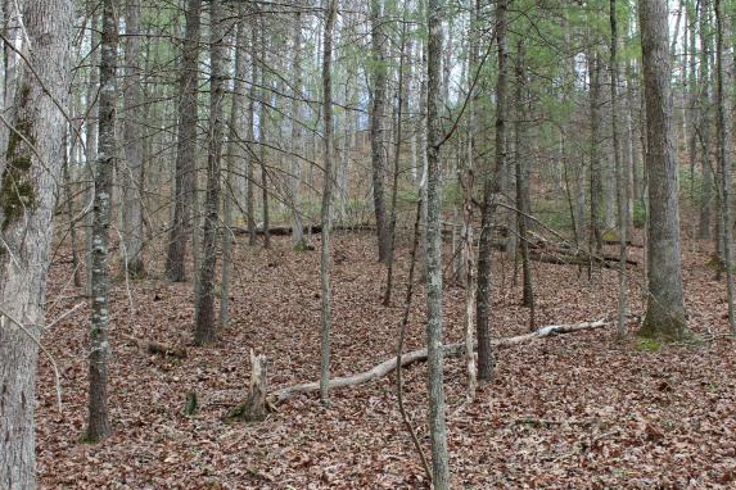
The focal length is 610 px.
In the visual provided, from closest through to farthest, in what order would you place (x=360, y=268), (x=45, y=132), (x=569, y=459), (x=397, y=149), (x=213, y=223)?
(x=45, y=132), (x=569, y=459), (x=213, y=223), (x=397, y=149), (x=360, y=268)

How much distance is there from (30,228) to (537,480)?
508 cm

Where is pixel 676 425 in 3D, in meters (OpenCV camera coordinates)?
(3.60, 2.11, 6.76)

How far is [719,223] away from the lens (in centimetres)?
2090

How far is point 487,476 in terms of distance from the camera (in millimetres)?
6128

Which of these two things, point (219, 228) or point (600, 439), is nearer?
point (600, 439)

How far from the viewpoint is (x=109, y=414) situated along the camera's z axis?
8.47 m

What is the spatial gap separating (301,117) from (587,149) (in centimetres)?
1236

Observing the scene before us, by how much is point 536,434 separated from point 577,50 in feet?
21.7

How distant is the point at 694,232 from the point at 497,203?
805 inches

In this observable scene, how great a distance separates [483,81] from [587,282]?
7348 mm

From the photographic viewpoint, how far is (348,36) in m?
10.3

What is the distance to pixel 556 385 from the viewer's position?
8.62 meters

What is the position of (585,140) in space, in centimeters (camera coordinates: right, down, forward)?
(706, -340, 1945)

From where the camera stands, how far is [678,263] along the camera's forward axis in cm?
1017

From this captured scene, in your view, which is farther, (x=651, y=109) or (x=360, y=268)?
(x=360, y=268)

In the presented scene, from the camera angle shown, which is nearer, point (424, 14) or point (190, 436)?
point (190, 436)

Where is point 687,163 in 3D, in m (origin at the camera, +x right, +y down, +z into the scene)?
(17.18, -4.39, 31.66)

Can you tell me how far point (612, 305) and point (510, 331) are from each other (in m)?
3.56

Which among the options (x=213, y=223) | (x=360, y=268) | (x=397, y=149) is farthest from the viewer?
(x=360, y=268)

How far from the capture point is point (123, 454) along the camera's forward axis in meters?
7.23

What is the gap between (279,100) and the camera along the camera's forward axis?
23.4m

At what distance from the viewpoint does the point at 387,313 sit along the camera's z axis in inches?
533
